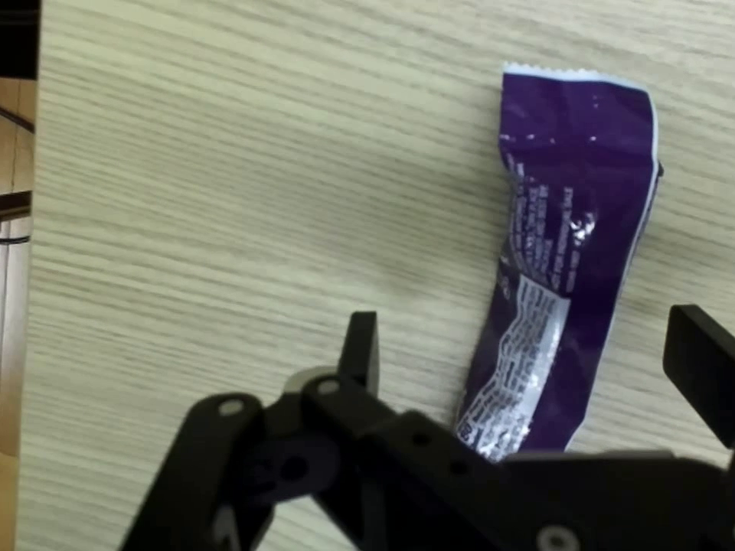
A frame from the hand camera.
- closest between the purple-wrapped bar at (573, 229) and the spot at (258, 460): the spot at (258, 460)
- the spot at (89, 394) distance to camera: 217mm
- the spot at (601, 306) distance from the purple-wrapped bar at (573, 229): 22mm
- dist the spot at (258, 460) to the spot at (434, 96): 114mm
- further back: the spot at (601, 306) or the spot at (658, 306): the spot at (658, 306)
- the spot at (38, 517) distance to camera: 237mm
- sensor-to-spot at (434, 96) distance: 167mm
